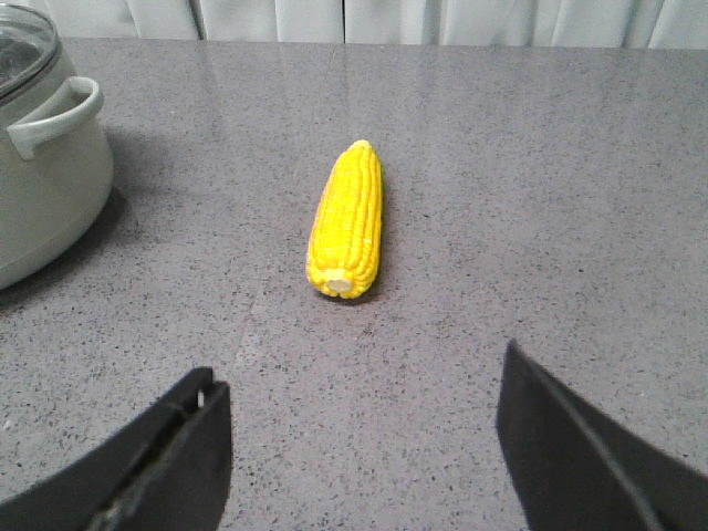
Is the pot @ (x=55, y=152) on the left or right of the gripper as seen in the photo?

Left

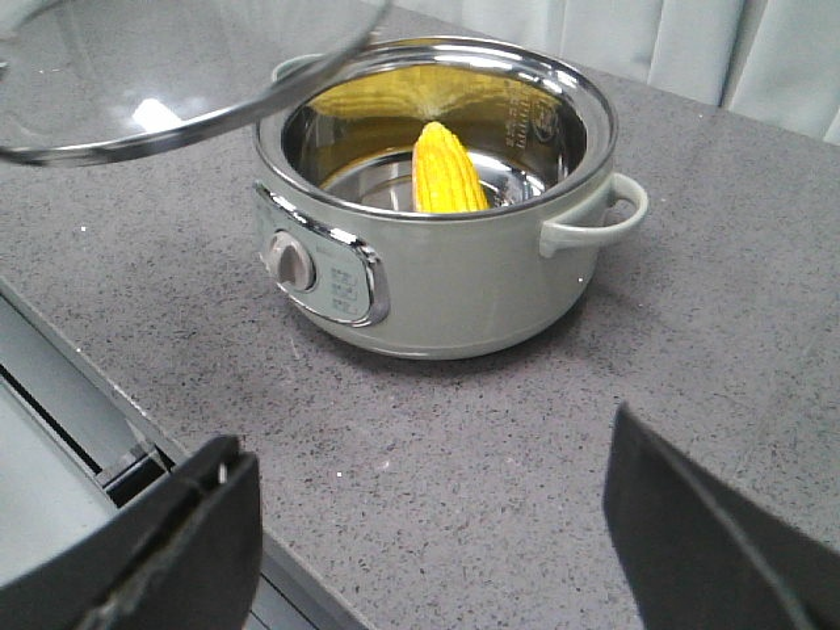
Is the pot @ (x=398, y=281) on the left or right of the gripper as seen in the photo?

Left

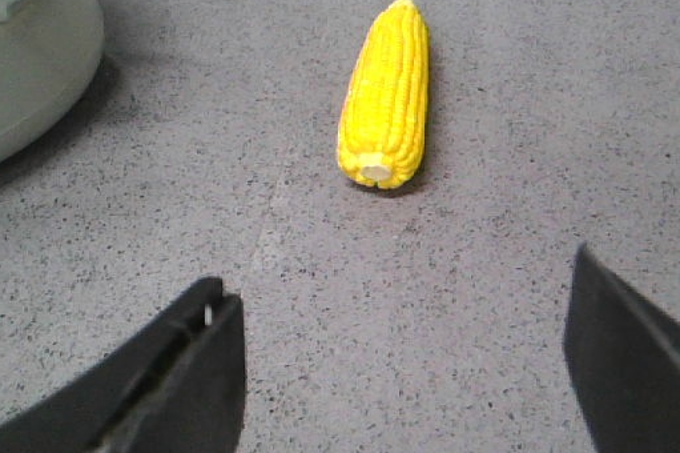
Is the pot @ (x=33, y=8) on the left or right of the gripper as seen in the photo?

Left

